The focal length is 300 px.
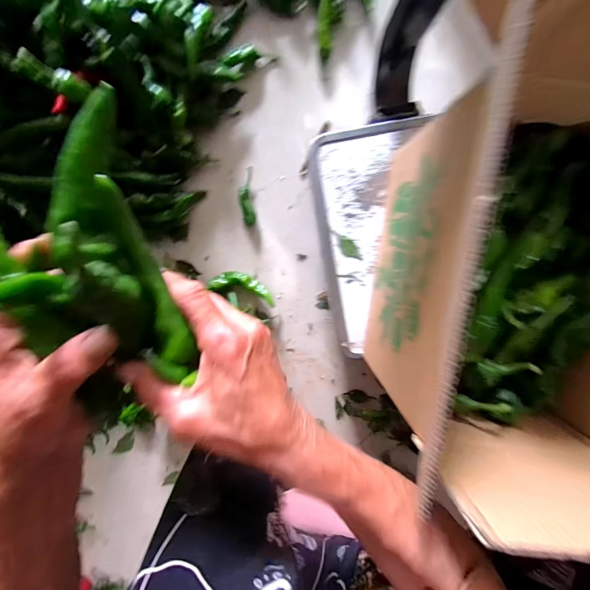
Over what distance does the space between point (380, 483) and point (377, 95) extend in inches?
20.12

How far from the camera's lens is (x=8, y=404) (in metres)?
0.18

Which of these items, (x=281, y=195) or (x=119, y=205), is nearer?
(x=119, y=205)

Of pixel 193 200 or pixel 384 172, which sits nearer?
pixel 384 172

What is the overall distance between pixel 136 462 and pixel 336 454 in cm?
56.5

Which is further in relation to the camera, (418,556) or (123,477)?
(123,477)

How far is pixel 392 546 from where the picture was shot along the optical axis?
0.711 feet

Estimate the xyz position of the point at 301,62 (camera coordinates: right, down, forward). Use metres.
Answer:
(0.011, -0.385, 0.498)

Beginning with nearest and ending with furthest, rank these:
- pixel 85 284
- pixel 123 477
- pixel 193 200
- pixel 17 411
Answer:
pixel 85 284
pixel 17 411
pixel 193 200
pixel 123 477

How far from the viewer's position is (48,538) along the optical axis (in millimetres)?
230

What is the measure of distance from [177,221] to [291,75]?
309 mm

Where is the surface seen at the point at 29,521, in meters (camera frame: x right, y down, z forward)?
(-0.189, 0.162, 0.215)

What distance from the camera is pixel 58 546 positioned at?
0.784 ft

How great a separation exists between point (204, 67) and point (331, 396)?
0.60 meters

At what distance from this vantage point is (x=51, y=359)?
17.6 centimetres

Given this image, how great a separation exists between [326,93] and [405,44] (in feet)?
0.44

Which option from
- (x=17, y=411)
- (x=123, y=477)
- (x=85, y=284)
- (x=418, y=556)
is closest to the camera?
(x=85, y=284)

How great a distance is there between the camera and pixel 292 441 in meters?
0.19

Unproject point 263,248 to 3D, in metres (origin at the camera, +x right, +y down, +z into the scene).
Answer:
(-0.057, -0.084, 0.541)

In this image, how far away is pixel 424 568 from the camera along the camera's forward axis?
8.54 inches

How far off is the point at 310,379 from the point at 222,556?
0.37 m

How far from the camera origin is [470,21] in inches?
14.57

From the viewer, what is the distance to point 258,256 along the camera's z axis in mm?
544
